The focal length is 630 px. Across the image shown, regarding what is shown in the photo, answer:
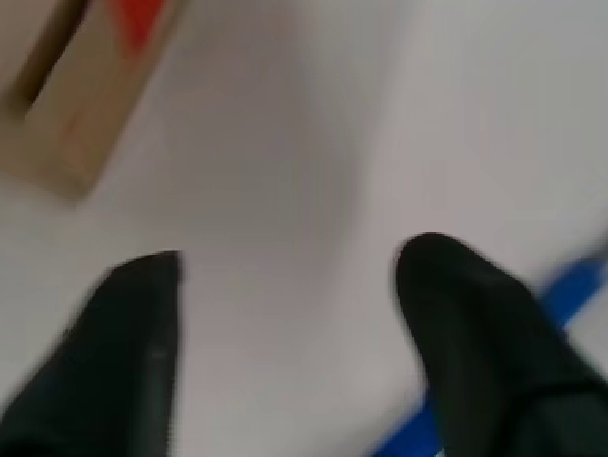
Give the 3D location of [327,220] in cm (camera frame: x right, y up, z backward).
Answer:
(0.7, 0.3, -20.3)

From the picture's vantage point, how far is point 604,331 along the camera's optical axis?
186 mm

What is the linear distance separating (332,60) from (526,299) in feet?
0.55

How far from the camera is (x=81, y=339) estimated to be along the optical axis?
0.07 m

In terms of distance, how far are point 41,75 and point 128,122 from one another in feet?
0.19

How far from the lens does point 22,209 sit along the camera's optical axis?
0.21m

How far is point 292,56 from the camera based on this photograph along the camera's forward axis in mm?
231

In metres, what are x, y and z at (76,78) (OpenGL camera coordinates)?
(-0.066, 0.044, -0.179)

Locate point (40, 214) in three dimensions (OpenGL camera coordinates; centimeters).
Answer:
(-9.2, 0.5, -21.2)

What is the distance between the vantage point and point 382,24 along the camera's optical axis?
233mm

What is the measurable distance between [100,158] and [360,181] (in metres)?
0.09

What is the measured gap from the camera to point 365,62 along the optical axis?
22.8 cm

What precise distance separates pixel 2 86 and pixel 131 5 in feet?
0.19

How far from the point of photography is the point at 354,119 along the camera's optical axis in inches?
8.64

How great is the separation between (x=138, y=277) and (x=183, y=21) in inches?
7.12

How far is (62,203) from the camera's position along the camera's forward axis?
8.39 inches

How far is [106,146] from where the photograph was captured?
20.9 cm

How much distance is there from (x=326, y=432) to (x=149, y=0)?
0.488ft
